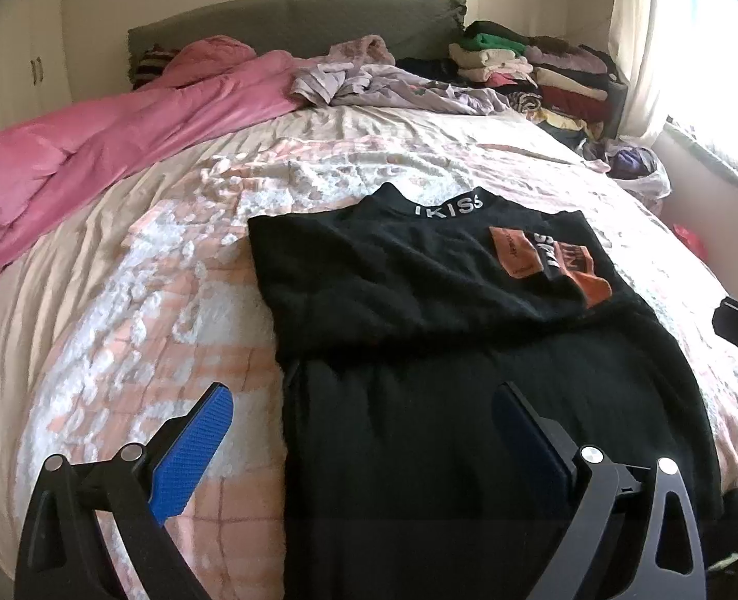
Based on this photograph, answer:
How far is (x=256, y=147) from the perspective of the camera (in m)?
0.563

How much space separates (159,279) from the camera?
0.890 feet

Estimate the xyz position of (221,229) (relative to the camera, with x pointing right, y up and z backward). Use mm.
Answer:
(-172, 83, -338)

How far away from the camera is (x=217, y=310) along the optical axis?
24.9cm

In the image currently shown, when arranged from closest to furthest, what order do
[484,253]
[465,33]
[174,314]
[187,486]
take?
[187,486]
[174,314]
[484,253]
[465,33]

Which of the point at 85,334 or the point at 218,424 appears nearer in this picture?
the point at 218,424

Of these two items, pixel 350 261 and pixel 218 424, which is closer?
pixel 218 424

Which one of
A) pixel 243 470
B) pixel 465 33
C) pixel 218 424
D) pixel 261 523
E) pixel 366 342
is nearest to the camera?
pixel 218 424

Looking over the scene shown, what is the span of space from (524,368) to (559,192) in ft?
1.343

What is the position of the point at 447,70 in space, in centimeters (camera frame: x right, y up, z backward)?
(46.3, 131.1, -144.2)

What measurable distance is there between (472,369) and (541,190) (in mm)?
406

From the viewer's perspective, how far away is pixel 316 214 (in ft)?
1.048

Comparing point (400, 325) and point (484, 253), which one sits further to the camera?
point (484, 253)

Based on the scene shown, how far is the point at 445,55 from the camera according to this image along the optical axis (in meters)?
1.503

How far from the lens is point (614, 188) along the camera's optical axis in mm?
532

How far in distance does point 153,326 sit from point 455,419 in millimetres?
251

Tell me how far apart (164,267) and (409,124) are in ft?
2.061

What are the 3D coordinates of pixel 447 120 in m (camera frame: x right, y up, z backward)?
(0.215, 0.484, -0.748)

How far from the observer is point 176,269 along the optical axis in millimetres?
281

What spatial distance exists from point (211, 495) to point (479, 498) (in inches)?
6.09

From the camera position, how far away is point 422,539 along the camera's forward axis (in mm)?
131

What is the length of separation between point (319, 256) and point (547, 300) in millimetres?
199

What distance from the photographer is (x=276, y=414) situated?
0.191m
